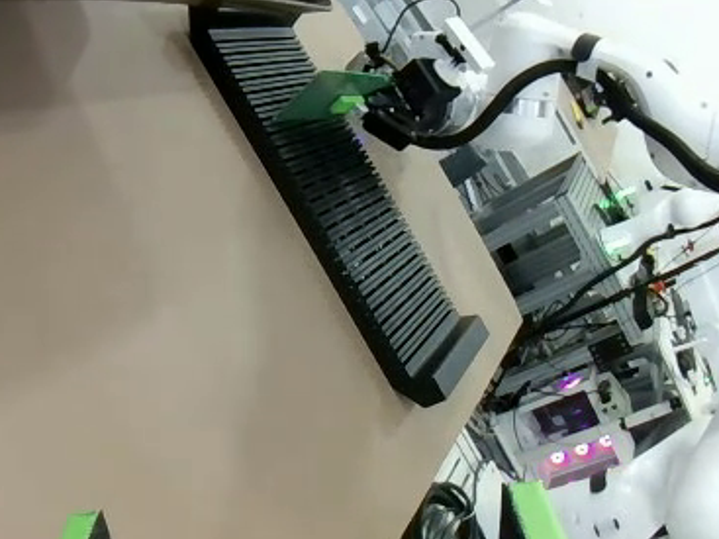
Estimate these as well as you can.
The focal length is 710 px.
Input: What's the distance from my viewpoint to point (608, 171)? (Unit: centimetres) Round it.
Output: Close to 322cm.
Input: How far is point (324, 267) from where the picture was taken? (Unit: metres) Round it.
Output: Estimated at 0.71m.
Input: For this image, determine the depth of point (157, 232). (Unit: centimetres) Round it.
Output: Around 54cm.
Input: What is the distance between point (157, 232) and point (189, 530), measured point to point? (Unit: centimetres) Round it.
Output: That's roughly 23cm.
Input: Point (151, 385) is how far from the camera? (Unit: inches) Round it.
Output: Approximately 19in.
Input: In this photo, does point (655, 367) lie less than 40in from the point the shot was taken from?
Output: No
